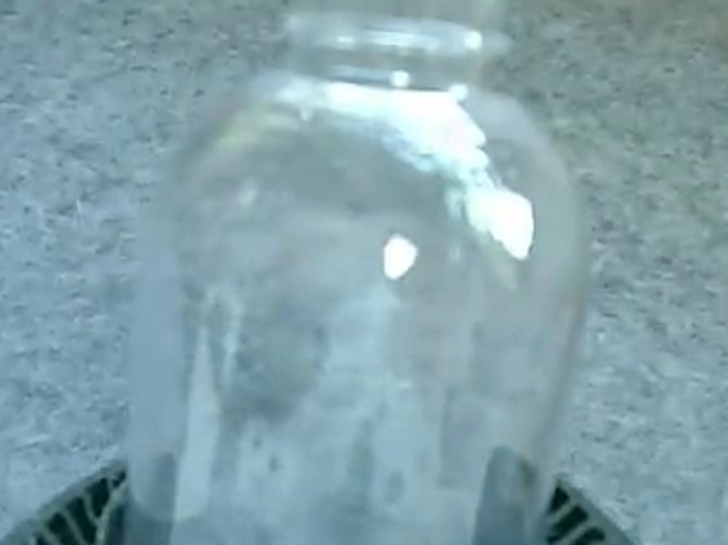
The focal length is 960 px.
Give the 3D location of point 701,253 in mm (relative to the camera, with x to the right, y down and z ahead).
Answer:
(91, -5, 271)

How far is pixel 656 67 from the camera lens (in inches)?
13.14

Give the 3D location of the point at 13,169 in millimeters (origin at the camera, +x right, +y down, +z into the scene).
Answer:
(-105, -31, 282)

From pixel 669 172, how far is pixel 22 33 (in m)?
0.221

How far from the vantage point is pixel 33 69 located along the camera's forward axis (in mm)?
320

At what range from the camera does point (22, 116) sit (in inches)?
11.84

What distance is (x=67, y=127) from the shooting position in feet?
0.978

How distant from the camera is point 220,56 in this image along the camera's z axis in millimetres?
329

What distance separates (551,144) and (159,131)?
0.120 meters

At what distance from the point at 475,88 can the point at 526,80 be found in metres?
0.032

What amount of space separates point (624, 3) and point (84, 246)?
0.718ft

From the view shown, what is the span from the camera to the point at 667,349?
0.246m

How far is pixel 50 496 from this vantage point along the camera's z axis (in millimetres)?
206

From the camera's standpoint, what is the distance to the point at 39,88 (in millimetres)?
312
